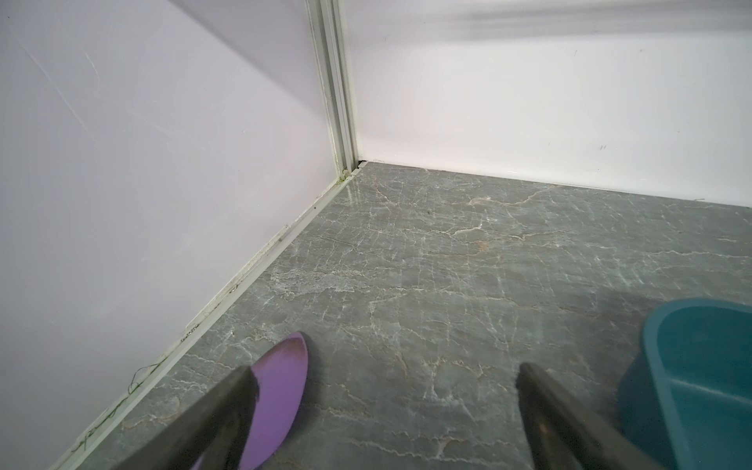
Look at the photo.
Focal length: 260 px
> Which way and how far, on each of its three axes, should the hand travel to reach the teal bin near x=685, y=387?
19.6 centimeters to the right, 7.1 centimeters down and 4.5 centimeters forward
